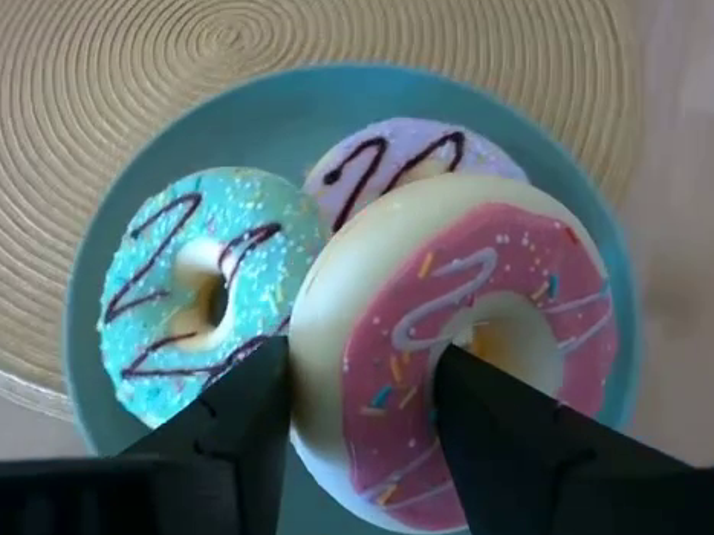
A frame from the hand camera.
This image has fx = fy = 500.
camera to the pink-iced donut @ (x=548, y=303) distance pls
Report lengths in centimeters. 11.1 cm, roughly.
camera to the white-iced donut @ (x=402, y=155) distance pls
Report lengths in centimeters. 17.5 cm, roughly.
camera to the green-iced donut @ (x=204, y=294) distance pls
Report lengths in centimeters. 15.4 cm, roughly.
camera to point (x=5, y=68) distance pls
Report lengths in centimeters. 25.8 cm, roughly.
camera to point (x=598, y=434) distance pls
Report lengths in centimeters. 6.9 cm, roughly.
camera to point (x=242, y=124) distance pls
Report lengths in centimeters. 20.9 cm, roughly.
